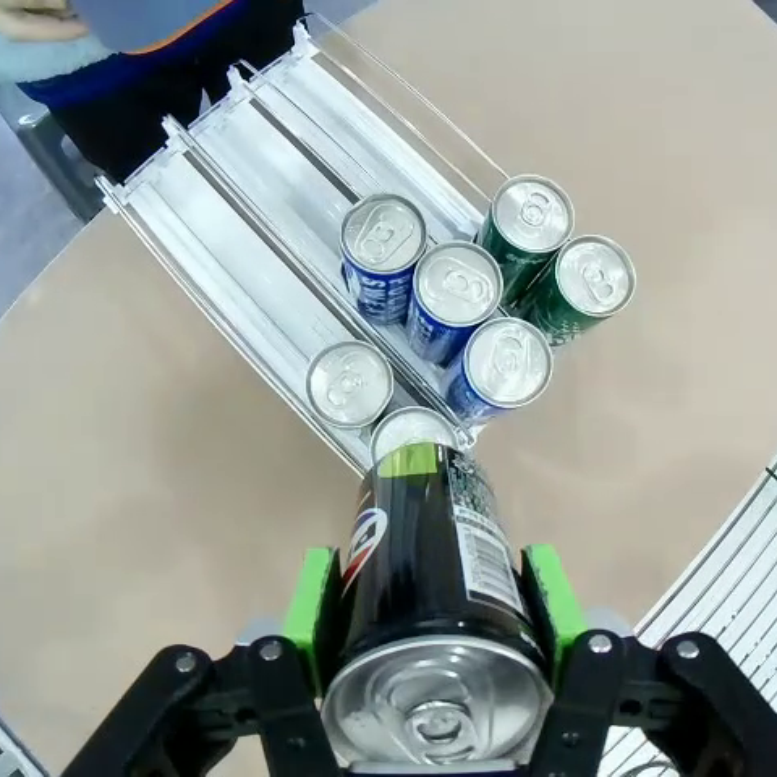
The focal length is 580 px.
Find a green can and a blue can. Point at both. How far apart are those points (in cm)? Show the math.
Green can: at (531, 217), depth ≈ 33.8 cm
Blue can: at (384, 227), depth ≈ 33.0 cm
Gap in the image plane ≈ 8.8 cm
Depth gap = 33.8 - 33.0 = 0.8 cm
Straight-line distance = √(gap in the image plane² + depth gap²) = √(8.8² + 0.8²) = 8.8 cm
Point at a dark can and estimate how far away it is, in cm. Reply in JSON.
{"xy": [441, 683], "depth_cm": 10.2}
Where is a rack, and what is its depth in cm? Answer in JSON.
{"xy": [240, 206], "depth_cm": 46.1}
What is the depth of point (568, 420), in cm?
47.2
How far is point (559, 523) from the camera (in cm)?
46.2
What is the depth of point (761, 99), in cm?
53.5
